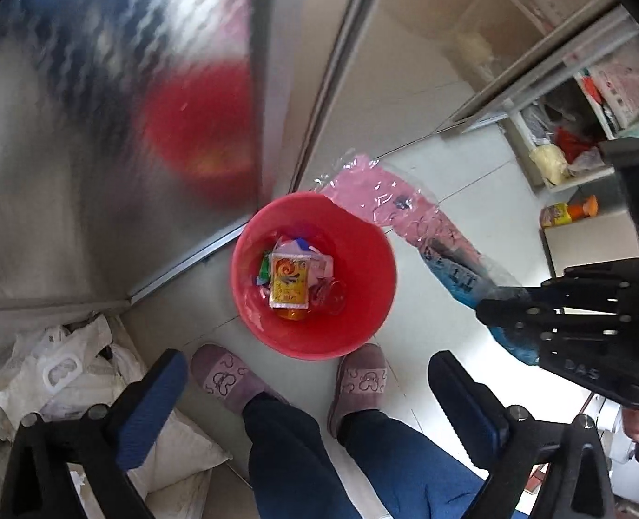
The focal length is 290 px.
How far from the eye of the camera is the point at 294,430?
388 mm

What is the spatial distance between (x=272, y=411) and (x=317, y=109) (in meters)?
0.450

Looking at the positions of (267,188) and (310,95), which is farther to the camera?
(267,188)

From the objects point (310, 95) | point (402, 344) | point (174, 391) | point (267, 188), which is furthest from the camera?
point (402, 344)

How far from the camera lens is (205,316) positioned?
0.509 m

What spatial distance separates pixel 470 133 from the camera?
2.274 feet

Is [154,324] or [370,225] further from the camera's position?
[154,324]

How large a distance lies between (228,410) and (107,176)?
20.13 inches

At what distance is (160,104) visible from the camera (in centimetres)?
11.8

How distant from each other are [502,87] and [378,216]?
0.547 meters

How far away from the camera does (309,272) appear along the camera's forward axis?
482 millimetres

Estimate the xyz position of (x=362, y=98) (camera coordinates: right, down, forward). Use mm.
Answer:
(46, -167, 259)

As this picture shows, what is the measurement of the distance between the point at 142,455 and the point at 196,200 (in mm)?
259

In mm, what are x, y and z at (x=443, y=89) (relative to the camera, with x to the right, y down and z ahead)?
(186, -252, 338)

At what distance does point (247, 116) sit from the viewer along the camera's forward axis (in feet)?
0.597

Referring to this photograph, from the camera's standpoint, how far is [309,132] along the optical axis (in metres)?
0.277

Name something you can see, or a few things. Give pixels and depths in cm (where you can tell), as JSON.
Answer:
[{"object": "orange bottle", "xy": [569, 211]}, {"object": "red bin", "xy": [359, 234], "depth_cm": 39.8}]

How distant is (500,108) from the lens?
0.616 metres
